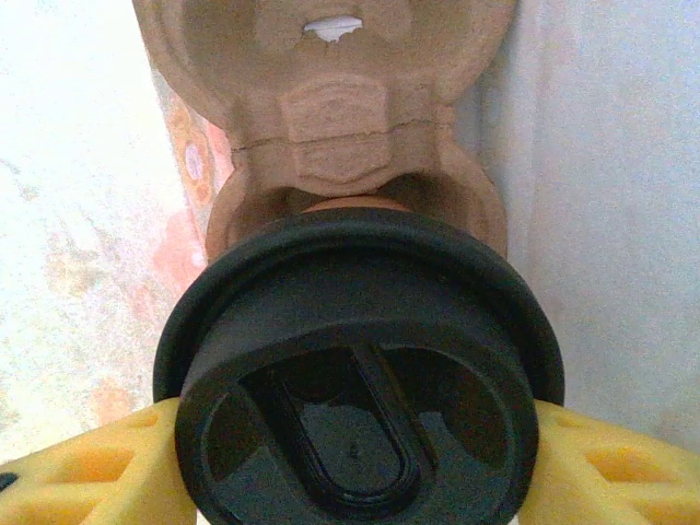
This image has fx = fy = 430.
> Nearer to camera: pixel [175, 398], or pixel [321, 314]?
pixel [321, 314]
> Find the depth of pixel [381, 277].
7.5 cm
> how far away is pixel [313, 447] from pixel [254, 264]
3.7 cm
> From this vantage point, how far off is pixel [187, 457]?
7.7 cm
